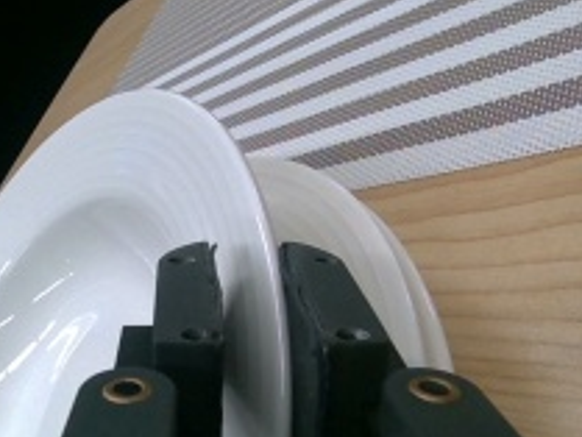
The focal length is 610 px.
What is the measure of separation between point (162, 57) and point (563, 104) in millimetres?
350

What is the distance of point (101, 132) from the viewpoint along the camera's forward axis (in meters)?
0.180

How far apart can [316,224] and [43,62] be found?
130.2cm

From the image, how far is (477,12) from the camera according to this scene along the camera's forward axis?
0.238m

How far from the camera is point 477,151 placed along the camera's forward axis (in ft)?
0.644

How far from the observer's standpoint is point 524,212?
0.173 meters

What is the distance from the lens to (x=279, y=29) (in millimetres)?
351

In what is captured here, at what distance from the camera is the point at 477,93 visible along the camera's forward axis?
212mm

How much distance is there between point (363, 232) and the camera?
0.542 feet

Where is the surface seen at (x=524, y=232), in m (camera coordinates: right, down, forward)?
(0.060, 0.004, 0.169)

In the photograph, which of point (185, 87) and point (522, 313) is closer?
point (522, 313)

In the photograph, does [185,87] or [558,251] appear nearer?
[558,251]

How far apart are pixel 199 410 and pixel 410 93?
0.185 metres

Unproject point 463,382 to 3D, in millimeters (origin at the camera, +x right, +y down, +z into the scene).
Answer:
(20, 20, 74)

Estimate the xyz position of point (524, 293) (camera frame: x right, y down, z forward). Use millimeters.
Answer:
(57, 19, 158)

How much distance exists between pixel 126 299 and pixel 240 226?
0.314 ft

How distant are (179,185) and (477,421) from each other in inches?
3.86

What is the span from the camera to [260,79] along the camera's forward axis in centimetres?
33.0

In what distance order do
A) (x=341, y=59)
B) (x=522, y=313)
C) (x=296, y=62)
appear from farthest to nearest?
1. (x=296, y=62)
2. (x=341, y=59)
3. (x=522, y=313)

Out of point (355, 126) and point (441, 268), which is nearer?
point (441, 268)

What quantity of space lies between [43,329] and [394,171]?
0.134 metres

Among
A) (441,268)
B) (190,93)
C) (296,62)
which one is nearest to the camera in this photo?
(441,268)

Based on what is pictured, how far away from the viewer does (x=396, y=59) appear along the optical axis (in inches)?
10.04
